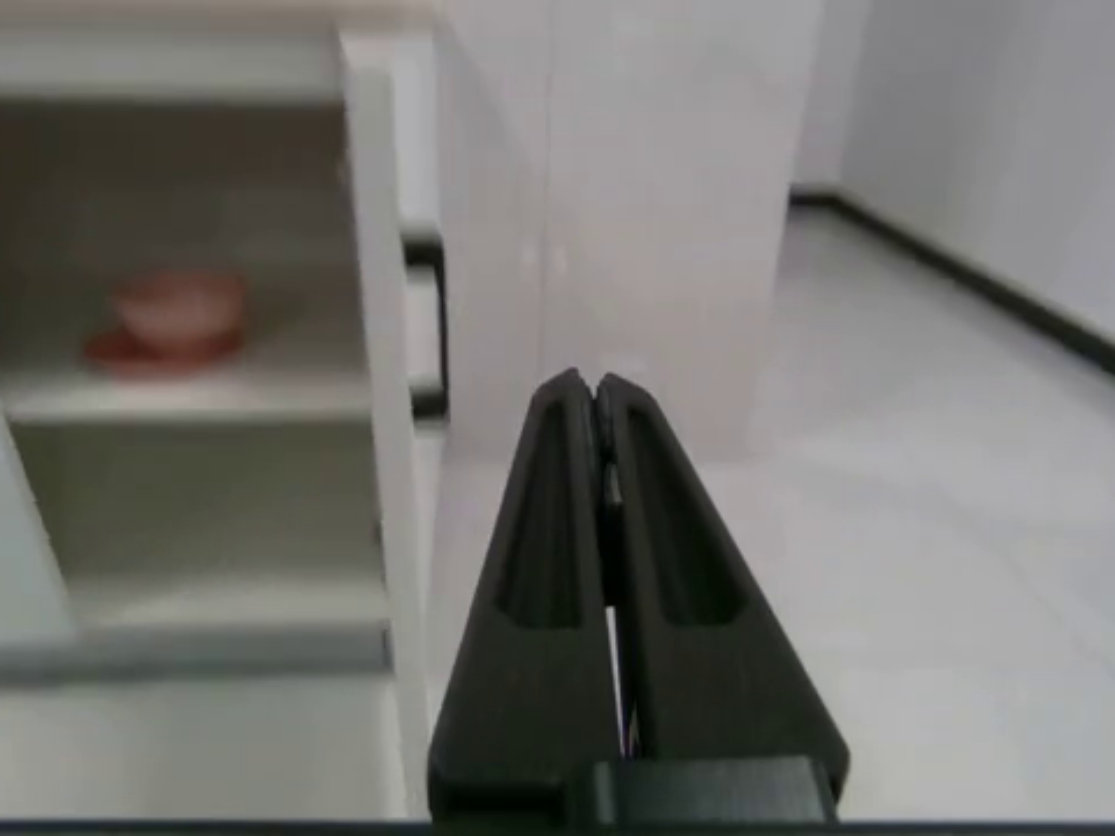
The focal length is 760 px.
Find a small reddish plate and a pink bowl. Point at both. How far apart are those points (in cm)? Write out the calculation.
Small reddish plate: at (117, 351), depth ≈ 81.4 cm
Pink bowl: at (159, 316), depth ≈ 77.8 cm
Offset in the image plane ≈ 7.2 cm
Depth offset = 81.4 - 77.8 = 3.6 cm
Distance = sqrt(offset in the image plane^2 + depth offset^2) = sqrt(7.2^2 + 3.6^2) = 8.0 cm
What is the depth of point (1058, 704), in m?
0.93
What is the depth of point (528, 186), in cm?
122.7
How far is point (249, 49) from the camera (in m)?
0.59
